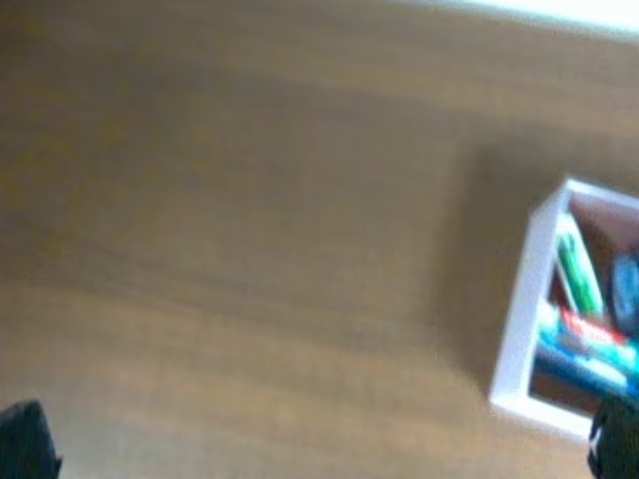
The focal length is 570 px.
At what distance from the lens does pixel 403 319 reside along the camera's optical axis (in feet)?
1.759

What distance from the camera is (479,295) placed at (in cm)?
54.1

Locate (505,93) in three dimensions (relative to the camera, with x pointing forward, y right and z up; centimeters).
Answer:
(60.9, 20.4, 16.0)

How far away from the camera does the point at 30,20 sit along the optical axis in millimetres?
659

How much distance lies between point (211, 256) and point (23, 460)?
47.8cm

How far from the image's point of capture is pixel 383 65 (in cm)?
62.5

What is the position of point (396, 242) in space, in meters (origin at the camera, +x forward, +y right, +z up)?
(0.560, 0.076, -0.003)

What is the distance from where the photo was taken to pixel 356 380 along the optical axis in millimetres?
520

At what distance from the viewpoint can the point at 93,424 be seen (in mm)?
516

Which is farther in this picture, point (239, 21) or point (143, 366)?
point (239, 21)

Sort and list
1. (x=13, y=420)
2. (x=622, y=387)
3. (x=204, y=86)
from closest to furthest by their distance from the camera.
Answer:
(x=13, y=420) < (x=622, y=387) < (x=204, y=86)

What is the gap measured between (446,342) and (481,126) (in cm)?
23.4

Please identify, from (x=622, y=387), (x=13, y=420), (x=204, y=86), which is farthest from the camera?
(x=204, y=86)

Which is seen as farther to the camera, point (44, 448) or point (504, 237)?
point (504, 237)

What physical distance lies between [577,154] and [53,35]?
0.599 meters

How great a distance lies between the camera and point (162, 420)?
515 mm

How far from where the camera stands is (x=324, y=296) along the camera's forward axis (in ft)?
1.790

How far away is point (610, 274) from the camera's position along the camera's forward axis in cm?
53.8

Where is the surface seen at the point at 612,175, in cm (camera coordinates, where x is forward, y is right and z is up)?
(57.5, 30.3, 6.7)

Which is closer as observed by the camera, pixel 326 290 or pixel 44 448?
pixel 44 448

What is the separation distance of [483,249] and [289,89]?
0.269 metres

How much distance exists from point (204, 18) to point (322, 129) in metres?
0.202

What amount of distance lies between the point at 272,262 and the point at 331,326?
86mm
